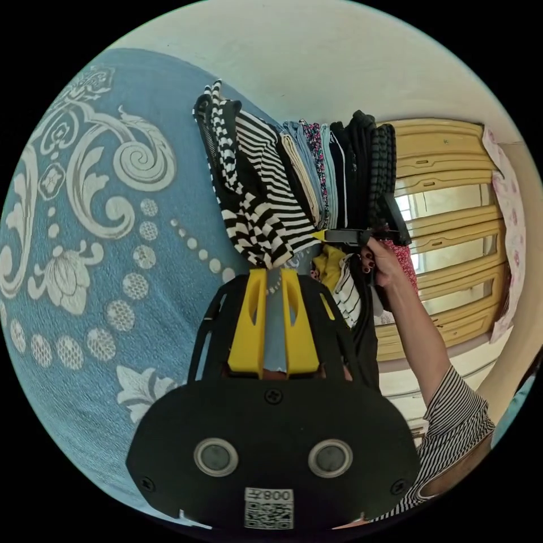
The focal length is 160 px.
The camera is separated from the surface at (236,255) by 7.5 inches.
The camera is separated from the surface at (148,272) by 3.8 inches.
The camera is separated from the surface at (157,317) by 3.8 inches.
